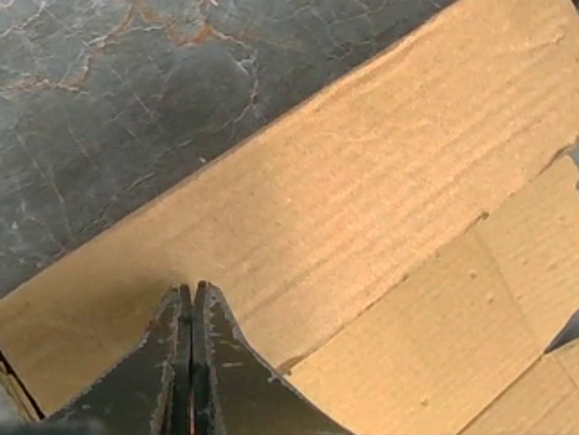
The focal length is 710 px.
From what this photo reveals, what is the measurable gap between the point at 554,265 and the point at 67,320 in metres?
0.229

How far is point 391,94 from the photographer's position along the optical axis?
176 mm

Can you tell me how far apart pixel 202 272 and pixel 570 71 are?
0.117 meters

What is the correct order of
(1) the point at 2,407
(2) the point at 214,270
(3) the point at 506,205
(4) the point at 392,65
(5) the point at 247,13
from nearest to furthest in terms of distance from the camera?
(2) the point at 214,270 < (4) the point at 392,65 < (1) the point at 2,407 < (5) the point at 247,13 < (3) the point at 506,205

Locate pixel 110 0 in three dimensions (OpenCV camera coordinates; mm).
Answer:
(-62, -75, 237)

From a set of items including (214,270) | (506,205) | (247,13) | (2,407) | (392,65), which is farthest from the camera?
(506,205)

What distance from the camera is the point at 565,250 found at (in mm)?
312

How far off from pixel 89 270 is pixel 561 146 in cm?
12.9

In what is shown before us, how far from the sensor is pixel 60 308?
0.141m

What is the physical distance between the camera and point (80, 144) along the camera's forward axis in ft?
0.756

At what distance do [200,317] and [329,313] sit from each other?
50 millimetres

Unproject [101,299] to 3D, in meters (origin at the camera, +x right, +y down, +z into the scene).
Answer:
(-0.039, 0.017, 0.144)

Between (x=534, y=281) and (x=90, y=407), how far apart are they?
10.04 inches

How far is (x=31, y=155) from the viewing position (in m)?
0.223

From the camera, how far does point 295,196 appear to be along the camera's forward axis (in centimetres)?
16.4

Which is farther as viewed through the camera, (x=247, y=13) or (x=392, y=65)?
(x=247, y=13)

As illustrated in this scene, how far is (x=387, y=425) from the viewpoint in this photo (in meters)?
0.271

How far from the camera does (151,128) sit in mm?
241

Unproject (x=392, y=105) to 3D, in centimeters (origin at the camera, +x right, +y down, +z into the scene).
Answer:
(2.5, -2.7, 17.6)

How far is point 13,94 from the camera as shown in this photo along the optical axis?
22.2cm

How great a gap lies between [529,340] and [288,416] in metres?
0.243

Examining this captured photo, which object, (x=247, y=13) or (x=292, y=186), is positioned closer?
(x=292, y=186)

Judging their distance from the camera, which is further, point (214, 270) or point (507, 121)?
point (507, 121)
